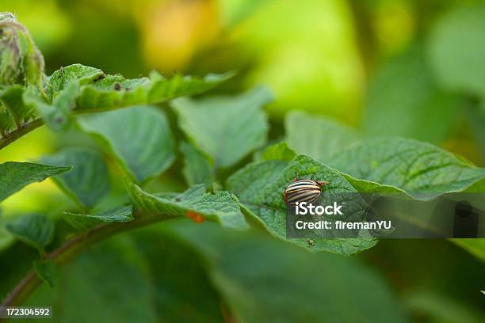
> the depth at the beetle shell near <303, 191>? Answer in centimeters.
22.3 cm.
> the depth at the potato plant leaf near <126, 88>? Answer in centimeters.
22.6 cm.
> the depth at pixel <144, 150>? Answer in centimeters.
29.1 cm.
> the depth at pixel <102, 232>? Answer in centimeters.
25.6 cm.
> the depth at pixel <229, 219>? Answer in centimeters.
20.0 cm.
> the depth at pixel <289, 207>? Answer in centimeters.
22.7 cm.
